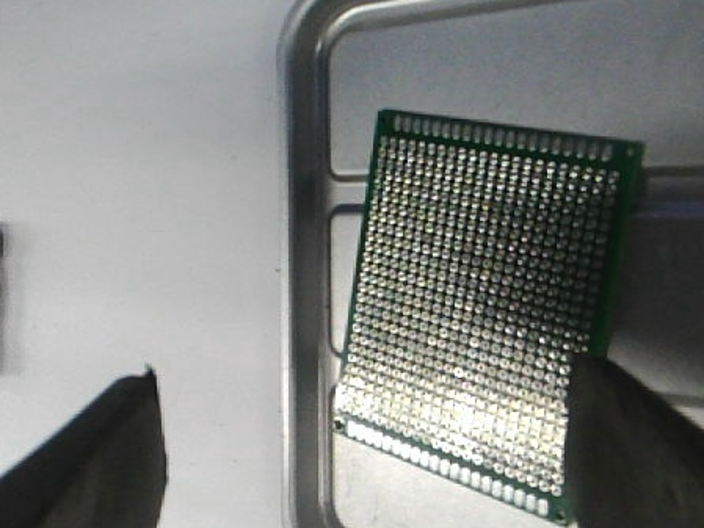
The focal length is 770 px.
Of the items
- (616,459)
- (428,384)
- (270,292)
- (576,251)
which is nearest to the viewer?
(616,459)

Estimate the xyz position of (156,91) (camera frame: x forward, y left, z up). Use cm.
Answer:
(22.5, 5.8, 5.1)

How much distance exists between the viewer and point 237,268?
21.3 cm

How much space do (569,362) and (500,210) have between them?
0.113ft

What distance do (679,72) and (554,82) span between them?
0.02 m

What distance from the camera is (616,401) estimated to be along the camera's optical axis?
0.10 meters

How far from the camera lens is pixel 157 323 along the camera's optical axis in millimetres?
231

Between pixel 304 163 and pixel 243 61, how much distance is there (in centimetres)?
3.8

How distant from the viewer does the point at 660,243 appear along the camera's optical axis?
0.494 feet

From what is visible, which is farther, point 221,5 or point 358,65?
point 221,5

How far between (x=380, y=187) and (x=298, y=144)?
2.4 cm

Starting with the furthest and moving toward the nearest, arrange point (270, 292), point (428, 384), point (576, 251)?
point (270, 292) → point (428, 384) → point (576, 251)

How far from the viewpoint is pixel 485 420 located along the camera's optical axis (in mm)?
172

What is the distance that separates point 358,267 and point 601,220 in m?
0.06

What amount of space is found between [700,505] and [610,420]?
2.1 cm

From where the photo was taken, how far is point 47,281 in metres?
0.26

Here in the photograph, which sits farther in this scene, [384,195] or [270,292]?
[270,292]

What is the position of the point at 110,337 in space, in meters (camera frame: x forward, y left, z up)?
(0.243, 0.075, -0.023)

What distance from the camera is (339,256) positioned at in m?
0.19

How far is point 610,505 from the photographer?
0.333 ft

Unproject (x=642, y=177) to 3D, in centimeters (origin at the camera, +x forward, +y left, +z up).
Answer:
(15.1, -5.7, 1.7)

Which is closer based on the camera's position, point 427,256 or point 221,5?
point 427,256

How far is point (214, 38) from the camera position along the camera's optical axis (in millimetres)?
211
